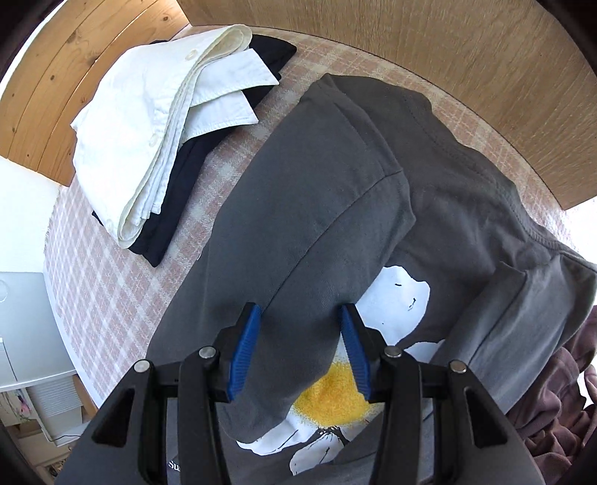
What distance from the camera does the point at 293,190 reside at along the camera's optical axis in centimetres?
12.5

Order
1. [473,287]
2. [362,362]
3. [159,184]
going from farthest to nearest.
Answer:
[159,184], [473,287], [362,362]

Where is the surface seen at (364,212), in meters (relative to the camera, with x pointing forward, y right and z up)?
(0.117, 0.034, 0.018)

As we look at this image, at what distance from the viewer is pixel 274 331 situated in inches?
4.79

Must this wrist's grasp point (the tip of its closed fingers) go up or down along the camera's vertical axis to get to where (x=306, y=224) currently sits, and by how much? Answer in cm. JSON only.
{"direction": "up", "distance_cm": 4.9}

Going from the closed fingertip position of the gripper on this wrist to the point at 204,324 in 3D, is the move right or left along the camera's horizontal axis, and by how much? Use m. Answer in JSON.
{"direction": "left", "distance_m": 0.063}

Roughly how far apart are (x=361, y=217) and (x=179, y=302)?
13.7 cm

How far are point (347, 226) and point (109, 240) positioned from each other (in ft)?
0.898

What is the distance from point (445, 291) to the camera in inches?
4.60

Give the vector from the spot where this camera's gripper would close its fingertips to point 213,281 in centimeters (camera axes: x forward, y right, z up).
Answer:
(0.4, -5.4, 1.5)

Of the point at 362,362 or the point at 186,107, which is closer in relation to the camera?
the point at 362,362

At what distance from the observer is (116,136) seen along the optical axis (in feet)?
0.530

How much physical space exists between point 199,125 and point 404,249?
0.175 m

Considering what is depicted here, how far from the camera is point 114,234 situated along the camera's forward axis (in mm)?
155

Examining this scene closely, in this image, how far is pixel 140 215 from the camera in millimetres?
161

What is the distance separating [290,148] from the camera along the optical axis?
0.130 m

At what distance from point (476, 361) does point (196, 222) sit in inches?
9.05

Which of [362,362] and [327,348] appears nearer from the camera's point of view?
[362,362]

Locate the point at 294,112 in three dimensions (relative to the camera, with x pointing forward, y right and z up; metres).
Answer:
(0.136, -0.004, 0.092)

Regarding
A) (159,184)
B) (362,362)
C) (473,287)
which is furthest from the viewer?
(159,184)

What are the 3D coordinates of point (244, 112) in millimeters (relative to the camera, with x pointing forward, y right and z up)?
(147, -41, 101)

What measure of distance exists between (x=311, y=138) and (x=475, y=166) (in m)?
0.112

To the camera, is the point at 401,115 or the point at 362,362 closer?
the point at 362,362

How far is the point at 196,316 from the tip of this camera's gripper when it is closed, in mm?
73

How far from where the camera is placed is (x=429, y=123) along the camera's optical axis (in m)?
0.125

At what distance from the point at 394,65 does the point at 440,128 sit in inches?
3.29

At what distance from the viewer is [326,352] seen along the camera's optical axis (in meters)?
0.119
